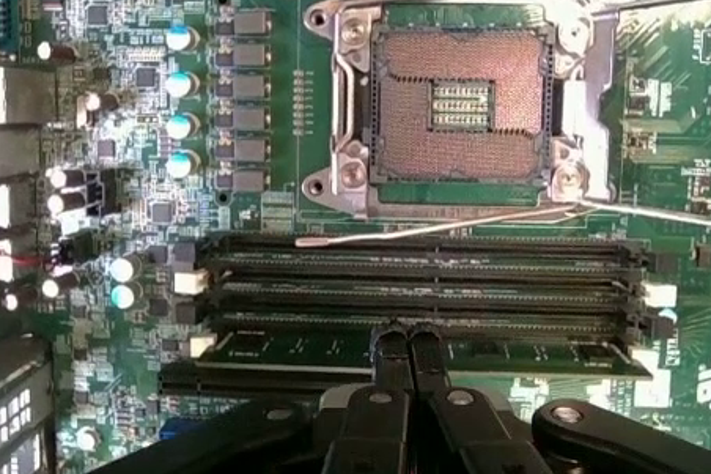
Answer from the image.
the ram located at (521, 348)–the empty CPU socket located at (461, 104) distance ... 8.2 cm.
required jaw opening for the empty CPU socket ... 5.6 cm.
